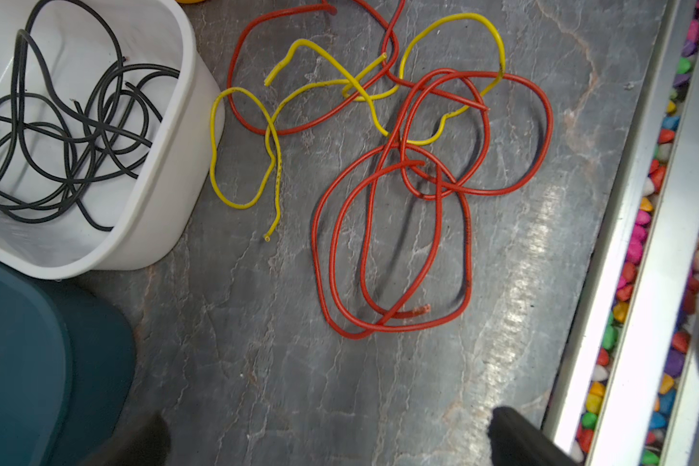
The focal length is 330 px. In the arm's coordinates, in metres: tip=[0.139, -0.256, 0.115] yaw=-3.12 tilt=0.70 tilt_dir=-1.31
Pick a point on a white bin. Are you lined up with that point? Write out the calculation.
White bin: at (174, 211)
Where the gripper would land, going straight down: (353, 374)
Error right in the picture: about -0.106 m
Error up in the picture: about 0.093 m
Picture right, in the arm's axes = (cos(yaw), sin(yaw)) = (cos(-3.12), sin(-3.12)) = (-1.000, -0.022)
Picture up, in the arm's axes = (-sin(yaw), cos(yaw)) = (0.022, -1.000)
Move = error right * picture right + error up * picture up = -0.106 * (-1.000, -0.022) + 0.093 * (0.022, -1.000) = (0.108, -0.091) m
Target = tip + move = (0.139, -0.256) + (0.108, -0.091) = (0.247, -0.347) m
Length of the move = sqrt(0.108^2 + (-0.091)^2) = 0.141 m
Lined up (within 0.02 m)? 0.141 >= 0.02, so no
